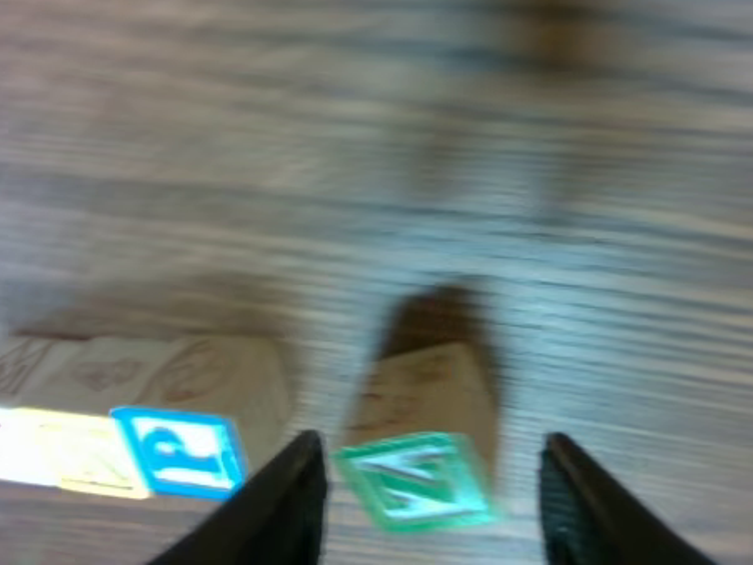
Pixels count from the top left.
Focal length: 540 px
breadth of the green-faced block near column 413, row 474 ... 27mm
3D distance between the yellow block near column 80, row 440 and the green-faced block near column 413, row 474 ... 84mm
